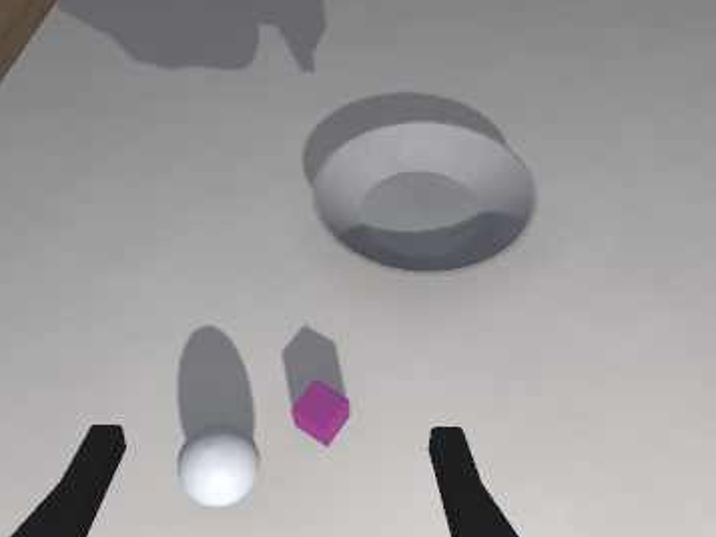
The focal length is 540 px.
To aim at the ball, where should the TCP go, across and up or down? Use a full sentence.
In the wrist camera view, aligning the jaws with the ball takes a move of 3.4 cm to the left and 7.9 cm down.
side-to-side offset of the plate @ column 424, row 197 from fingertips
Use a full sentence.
In the left-right direction, the plate is displaced from the claw by 8.7 cm to the right.
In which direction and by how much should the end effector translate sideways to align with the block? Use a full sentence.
The off-center distance of the block from the gripper centerline is 1.3 cm to the right.
